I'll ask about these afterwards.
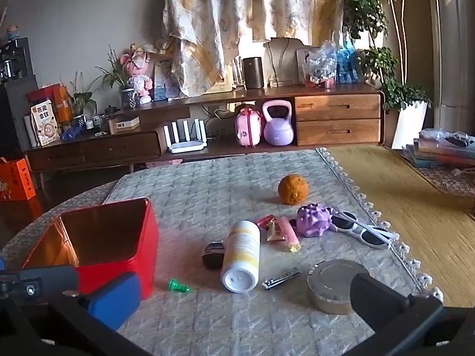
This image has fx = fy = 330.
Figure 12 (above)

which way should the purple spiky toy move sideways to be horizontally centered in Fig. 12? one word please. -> left
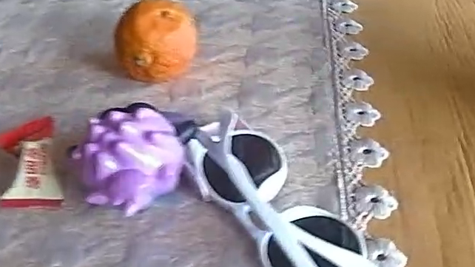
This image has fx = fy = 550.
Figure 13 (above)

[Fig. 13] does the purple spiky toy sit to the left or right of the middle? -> left
